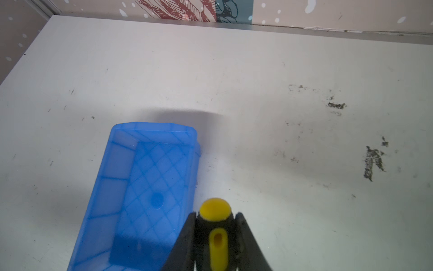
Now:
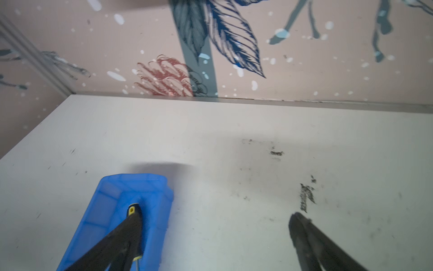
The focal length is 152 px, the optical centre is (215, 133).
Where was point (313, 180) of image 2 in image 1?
[384, 143]
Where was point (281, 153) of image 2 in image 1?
[343, 106]
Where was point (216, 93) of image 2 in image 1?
[250, 17]
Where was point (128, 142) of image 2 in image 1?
[138, 82]
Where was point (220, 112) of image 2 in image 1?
[257, 45]
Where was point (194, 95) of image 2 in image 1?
[218, 19]
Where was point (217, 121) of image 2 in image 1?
[253, 59]
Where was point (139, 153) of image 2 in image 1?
[154, 97]
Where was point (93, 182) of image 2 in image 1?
[104, 130]
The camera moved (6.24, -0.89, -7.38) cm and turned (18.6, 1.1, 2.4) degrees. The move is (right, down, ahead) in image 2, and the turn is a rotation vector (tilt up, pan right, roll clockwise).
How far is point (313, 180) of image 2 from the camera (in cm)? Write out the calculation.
Same point in image 1: (384, 143)
Lens distortion: small
Without the rotation = (384, 143) rotated by (-18.6, -1.1, -2.4) degrees = (390, 187)
Parallax in x = 390 - 313 = 77 px
Pixels from centre = 390 - 215 = 175 px
Depth = (focal length * move right - pixels from centre * move ahead) / parallax = (152 * 6.24 - 175 * (-7.38)) / 77 = (948.48 - (-1291.5)) / 77 = 2239.98 / 77 = 29.1 cm
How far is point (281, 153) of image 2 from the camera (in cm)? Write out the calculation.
Same point in image 1: (343, 106)
Lens distortion: small
Without the rotation = (343, 106) rotated by (-18.6, -1.1, -2.4) degrees = (337, 151)
Parallax in x = 337 - 281 = 56 px
Pixels from centre = 337 - 215 = 122 px
Depth = (focal length * move right - pixels from centre * move ahead) / parallax = (152 * 6.24 - 122 * (-7.38)) / 56 = (948.48 - (-900.36)) / 56 = 1848.84 / 56 = 33.0 cm
